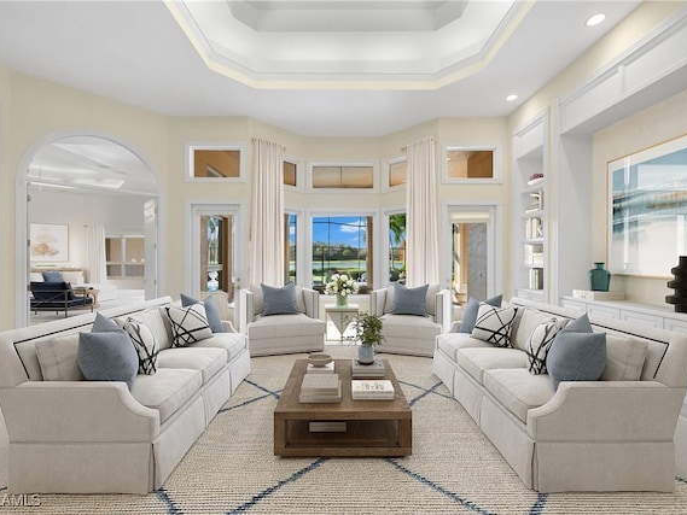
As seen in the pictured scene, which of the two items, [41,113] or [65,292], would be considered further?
[65,292]

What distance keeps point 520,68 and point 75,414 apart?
5056 mm

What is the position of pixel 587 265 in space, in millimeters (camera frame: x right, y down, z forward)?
(2764, 96, 4620)

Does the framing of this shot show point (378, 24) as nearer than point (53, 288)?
Yes

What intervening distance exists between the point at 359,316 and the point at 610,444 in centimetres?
178

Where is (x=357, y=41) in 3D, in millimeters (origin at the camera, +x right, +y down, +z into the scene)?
(172, -2539, 4797)

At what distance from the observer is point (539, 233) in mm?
5460

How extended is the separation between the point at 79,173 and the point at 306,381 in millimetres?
8157

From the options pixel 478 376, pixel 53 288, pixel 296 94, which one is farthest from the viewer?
pixel 53 288

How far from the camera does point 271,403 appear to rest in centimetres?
337

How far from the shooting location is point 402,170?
6729 mm

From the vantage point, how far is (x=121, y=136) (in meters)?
5.50

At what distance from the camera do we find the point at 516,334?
140 inches

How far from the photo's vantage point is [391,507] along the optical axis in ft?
6.52

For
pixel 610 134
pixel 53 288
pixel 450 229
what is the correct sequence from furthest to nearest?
pixel 53 288
pixel 450 229
pixel 610 134

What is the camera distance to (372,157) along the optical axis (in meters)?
6.83

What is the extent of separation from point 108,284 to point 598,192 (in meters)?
11.0

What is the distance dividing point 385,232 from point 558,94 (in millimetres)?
3104

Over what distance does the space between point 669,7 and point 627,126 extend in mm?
1213

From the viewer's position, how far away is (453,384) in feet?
11.5

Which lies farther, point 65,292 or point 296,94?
point 65,292

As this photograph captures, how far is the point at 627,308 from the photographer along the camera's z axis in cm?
361

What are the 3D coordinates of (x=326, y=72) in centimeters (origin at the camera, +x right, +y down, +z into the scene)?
(-20, -224, 496)
